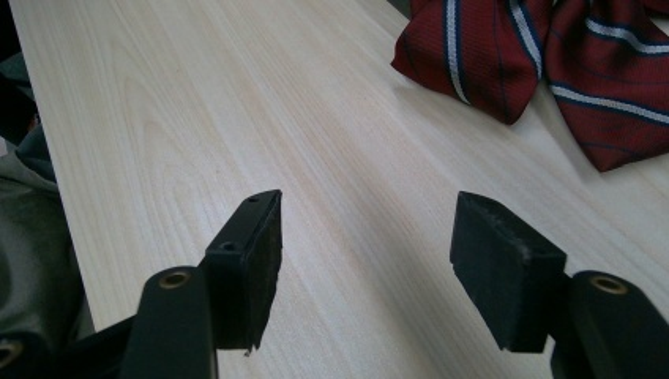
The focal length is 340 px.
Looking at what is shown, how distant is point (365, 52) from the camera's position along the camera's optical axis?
189mm

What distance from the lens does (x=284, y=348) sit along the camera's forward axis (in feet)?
0.495

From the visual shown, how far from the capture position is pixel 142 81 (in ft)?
0.739

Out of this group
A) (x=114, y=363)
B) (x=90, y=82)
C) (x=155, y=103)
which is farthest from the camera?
(x=90, y=82)

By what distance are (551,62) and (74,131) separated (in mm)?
277

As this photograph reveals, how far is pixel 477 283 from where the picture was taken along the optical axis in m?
0.087

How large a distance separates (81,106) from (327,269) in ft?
0.679

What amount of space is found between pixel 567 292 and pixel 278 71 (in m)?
0.178

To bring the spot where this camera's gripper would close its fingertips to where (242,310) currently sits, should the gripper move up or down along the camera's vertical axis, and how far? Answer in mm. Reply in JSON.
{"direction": "down", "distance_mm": 19}

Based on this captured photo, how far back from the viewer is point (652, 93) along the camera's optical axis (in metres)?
0.139

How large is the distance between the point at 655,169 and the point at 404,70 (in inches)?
4.42

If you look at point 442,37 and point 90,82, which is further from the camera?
point 90,82

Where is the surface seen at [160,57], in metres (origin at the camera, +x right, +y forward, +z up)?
(-0.116, 0.228, 0.088)

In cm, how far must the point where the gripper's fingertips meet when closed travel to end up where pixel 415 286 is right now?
5.5

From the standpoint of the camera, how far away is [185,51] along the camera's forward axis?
8.83 inches

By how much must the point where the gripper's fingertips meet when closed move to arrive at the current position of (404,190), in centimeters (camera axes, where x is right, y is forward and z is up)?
(2.4, 4.8, 0.6)

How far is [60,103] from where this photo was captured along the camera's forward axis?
0.781 ft

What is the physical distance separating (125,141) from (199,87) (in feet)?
0.187

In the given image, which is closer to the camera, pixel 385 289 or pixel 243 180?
pixel 385 289

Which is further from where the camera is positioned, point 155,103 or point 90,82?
point 90,82

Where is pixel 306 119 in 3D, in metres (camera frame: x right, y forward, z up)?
(-0.015, 0.185, 0.038)

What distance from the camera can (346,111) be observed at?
0.181m

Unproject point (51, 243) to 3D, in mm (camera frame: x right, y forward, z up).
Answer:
(-214, 257, -41)

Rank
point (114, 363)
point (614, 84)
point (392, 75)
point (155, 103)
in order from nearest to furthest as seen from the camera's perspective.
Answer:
point (114, 363) → point (614, 84) → point (392, 75) → point (155, 103)

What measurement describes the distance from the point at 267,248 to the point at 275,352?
8.7 centimetres

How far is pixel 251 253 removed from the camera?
0.073 meters

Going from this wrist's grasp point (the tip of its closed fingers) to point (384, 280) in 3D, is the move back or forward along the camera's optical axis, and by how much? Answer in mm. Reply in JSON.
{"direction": "forward", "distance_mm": 38}
